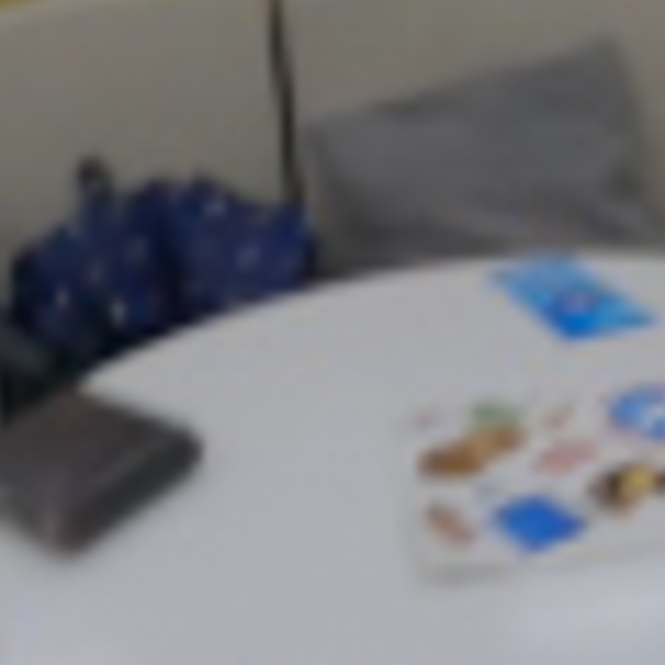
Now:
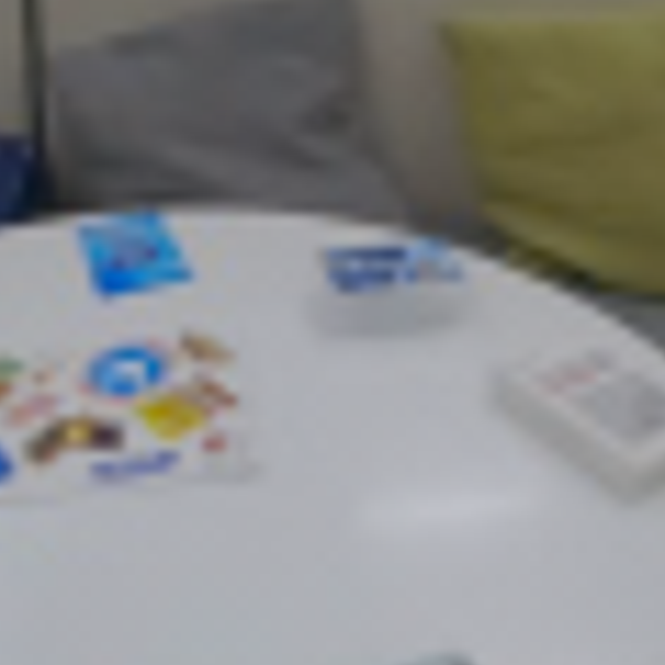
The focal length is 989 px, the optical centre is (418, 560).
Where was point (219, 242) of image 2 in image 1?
[661, 287]
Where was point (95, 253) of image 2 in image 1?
[528, 297]
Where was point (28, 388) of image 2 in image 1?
[545, 433]
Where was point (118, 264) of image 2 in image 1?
[562, 309]
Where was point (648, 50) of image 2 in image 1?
out of view
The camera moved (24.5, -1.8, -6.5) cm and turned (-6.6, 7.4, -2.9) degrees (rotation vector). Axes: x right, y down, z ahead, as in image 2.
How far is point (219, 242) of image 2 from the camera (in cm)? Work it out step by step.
Match in image 1: (661, 287)
Lens distortion: too large to triangulate
Depth by eye ≈ 71.7 cm
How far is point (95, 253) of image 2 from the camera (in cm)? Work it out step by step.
Match in image 1: (528, 297)
Lens distortion: too large to triangulate
Depth by eye ≈ 69.9 cm
